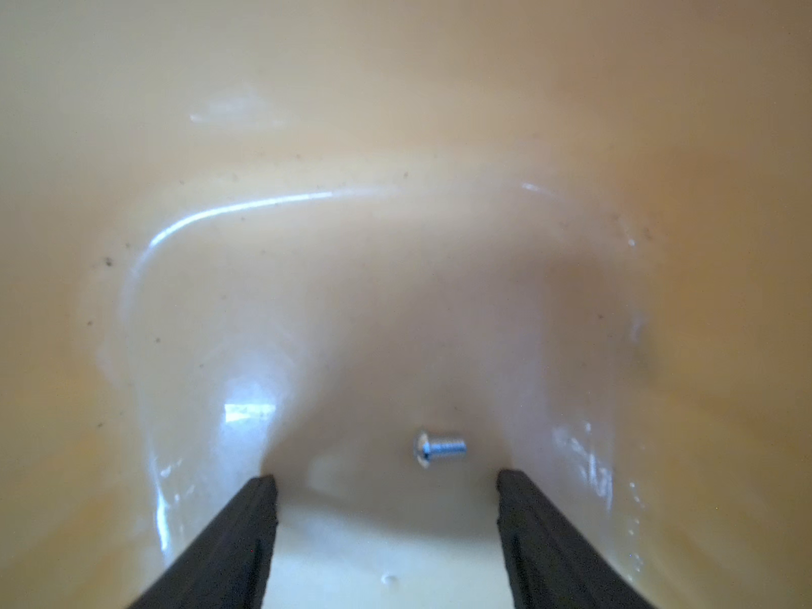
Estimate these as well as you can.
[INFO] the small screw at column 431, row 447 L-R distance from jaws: right: 0.5in
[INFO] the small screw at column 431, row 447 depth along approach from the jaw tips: 0.3in
